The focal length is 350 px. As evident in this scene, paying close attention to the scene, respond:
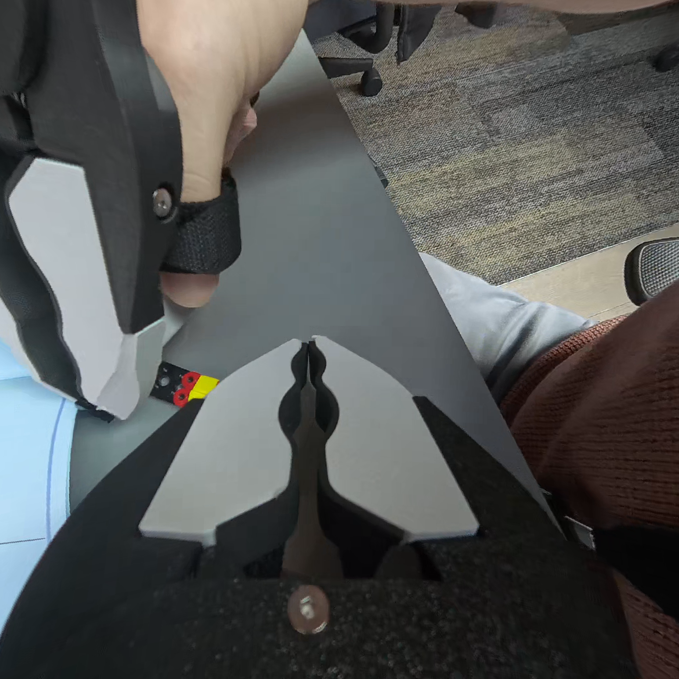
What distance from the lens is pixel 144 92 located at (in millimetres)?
67

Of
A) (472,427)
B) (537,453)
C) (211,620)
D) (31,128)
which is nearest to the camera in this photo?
(211,620)

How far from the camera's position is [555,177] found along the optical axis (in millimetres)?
1192

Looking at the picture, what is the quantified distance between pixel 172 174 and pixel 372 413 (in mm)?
71

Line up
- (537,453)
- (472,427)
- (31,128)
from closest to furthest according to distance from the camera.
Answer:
(31,128) < (472,427) < (537,453)

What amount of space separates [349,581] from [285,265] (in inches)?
5.89

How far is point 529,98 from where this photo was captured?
1303 mm

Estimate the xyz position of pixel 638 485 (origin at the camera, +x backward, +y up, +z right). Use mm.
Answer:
(-134, -54, 107)

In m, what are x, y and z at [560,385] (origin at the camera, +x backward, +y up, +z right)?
(-0.215, -0.029, 0.126)

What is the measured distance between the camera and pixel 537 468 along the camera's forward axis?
195mm

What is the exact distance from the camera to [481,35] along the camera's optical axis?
1.391 m

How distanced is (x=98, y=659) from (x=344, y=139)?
0.229 m

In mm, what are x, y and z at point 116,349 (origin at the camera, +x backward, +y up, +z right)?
(-95, -3, -64)

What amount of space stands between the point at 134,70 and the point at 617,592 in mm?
217

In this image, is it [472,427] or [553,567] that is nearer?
[553,567]

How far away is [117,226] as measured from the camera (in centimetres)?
7.5

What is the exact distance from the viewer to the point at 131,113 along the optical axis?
0.214ft

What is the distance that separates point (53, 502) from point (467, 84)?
5.163 ft

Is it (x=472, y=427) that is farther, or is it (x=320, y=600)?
(x=472, y=427)

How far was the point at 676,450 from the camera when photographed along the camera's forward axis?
12.5 centimetres

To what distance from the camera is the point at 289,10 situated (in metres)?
0.096

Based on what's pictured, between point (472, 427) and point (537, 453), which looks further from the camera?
point (537, 453)

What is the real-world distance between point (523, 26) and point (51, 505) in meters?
1.912
